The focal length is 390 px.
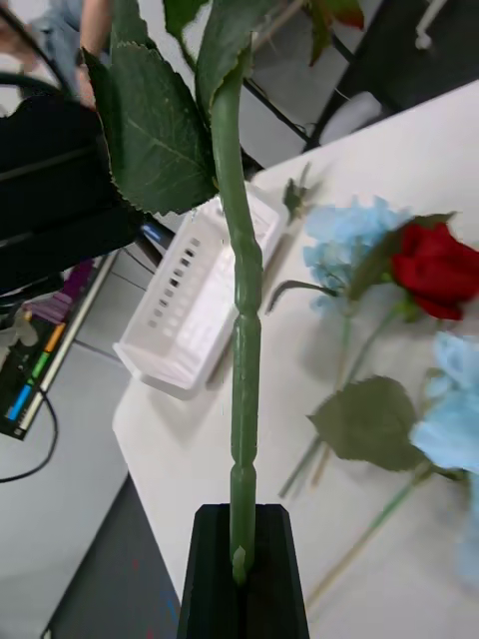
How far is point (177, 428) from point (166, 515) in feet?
0.473

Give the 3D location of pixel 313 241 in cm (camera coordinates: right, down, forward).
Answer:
(12.1, -12.1, 59.6)

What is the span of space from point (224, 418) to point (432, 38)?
2.393 metres

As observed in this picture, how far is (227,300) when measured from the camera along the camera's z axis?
0.737 m

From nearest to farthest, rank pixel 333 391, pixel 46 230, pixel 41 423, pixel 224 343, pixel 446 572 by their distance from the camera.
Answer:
pixel 46 230
pixel 446 572
pixel 333 391
pixel 224 343
pixel 41 423

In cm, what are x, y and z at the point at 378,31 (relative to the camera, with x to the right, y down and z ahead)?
(95.7, -192.2, 257.4)

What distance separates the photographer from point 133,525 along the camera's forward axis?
231.2 cm

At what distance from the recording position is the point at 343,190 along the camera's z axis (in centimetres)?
59.5

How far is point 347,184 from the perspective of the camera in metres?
0.592

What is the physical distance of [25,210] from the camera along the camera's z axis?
16.6 centimetres

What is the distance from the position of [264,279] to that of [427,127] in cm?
31.6

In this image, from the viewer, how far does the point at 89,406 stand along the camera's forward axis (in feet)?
7.827

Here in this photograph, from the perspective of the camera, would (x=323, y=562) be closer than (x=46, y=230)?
No

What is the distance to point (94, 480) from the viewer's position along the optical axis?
99.14 inches

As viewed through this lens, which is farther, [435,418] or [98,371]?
[98,371]

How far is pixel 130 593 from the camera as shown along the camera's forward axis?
6.601 feet

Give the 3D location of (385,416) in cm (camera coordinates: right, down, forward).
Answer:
(12.5, 7.9, 32.3)

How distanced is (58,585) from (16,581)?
10.64 inches

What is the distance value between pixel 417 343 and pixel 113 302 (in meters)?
2.117

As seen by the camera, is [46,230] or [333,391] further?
[333,391]

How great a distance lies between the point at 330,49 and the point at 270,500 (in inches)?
116.48

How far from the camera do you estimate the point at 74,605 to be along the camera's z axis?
2442mm

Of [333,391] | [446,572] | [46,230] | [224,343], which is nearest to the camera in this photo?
[46,230]
